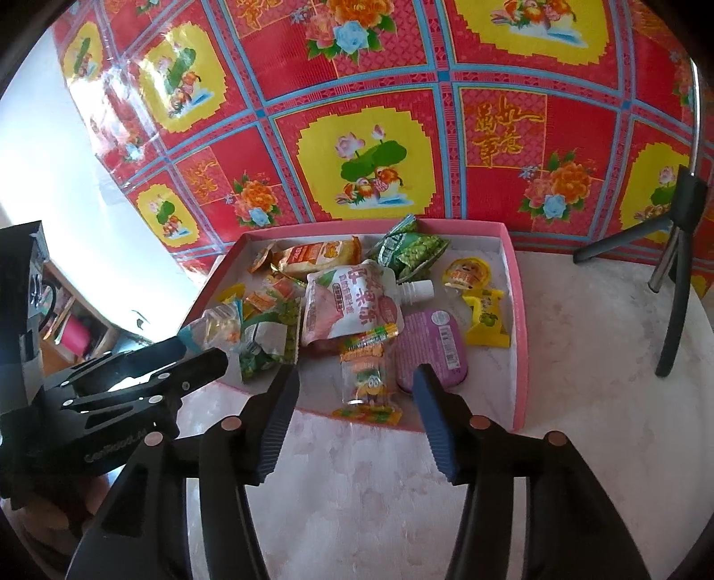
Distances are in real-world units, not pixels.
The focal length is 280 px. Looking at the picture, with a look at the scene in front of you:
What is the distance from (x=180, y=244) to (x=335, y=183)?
27.4 cm

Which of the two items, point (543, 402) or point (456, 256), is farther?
point (456, 256)

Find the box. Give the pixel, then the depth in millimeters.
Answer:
[520, 335], 149 millimeters

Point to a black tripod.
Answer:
[678,268]

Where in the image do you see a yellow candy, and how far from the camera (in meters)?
(487,317), 0.169 meters

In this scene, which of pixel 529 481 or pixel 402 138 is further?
pixel 402 138

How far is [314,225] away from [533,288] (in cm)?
21.4

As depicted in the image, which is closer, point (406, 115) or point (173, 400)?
point (173, 400)

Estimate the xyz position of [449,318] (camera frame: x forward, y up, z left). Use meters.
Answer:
(0.177, -0.014, -0.061)

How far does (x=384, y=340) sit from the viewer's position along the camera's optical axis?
162 millimetres

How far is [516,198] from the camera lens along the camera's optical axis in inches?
7.48

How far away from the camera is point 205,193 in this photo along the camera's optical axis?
0.861 ft

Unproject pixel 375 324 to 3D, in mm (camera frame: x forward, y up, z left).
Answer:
(176, -16, -11)

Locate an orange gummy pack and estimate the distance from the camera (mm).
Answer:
(366, 375), 155 mm

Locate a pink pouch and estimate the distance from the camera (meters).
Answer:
(353,299), 0.193 meters

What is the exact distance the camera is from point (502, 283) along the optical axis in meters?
0.203

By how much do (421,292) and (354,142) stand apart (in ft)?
0.421

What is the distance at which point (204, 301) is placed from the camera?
0.814 ft

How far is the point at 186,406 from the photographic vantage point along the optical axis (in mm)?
202

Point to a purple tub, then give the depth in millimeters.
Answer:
[433, 348], 167 millimeters

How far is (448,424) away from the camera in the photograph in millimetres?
74

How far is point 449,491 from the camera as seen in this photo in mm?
125

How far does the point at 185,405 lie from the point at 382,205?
0.848 feet
